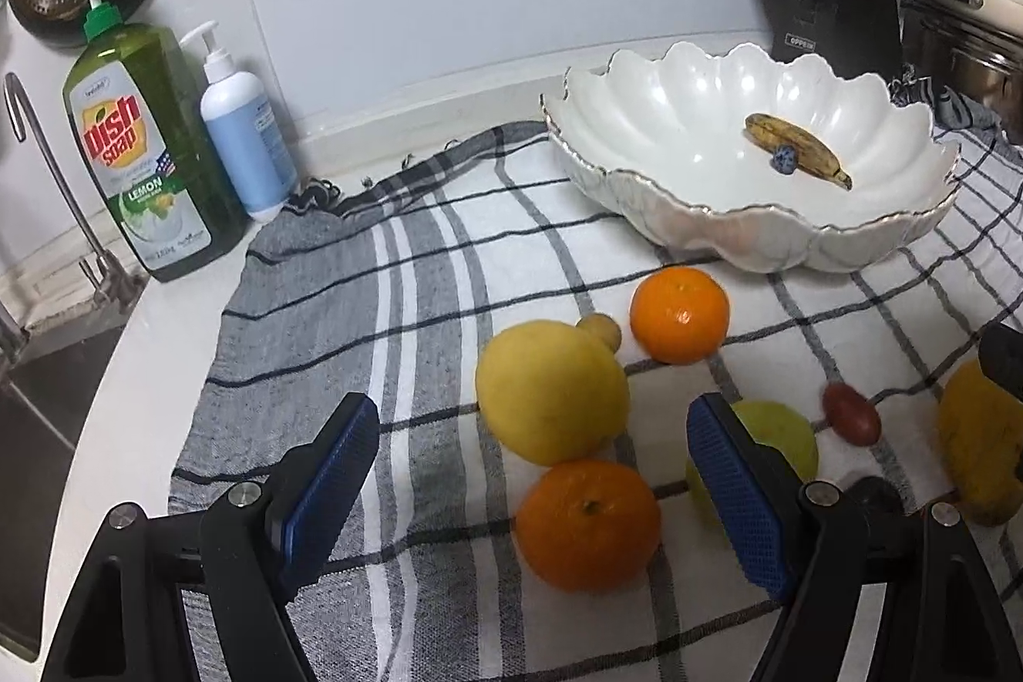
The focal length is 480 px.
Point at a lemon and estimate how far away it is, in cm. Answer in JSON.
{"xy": [552, 391], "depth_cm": 15.3}
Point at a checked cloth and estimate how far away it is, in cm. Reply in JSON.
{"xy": [429, 251], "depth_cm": 30.5}
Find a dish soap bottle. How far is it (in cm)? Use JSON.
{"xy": [146, 142], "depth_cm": 26.6}
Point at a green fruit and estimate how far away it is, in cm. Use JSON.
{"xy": [788, 435], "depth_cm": 13.0}
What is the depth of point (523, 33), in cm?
40.9
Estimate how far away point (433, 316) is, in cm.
25.8
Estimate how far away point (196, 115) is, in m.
0.304
